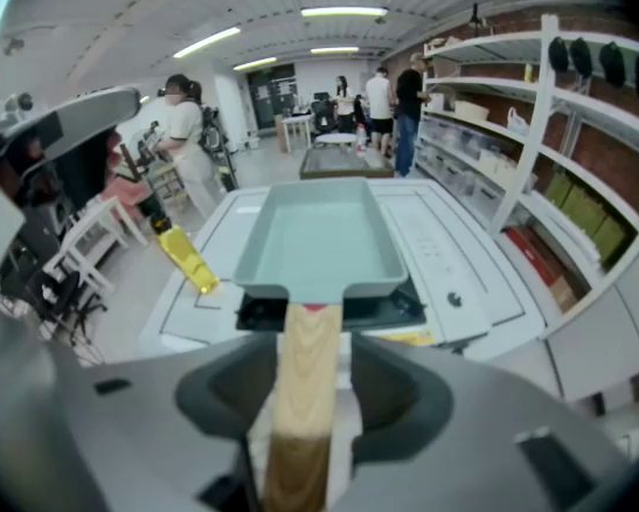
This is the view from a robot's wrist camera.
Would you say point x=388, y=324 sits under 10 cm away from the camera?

No.

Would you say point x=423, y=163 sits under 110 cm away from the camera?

No.

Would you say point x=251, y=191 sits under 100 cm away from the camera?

Yes.

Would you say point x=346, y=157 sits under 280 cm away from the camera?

Yes.

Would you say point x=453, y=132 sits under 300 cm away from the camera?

Yes.

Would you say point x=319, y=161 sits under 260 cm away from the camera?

Yes.

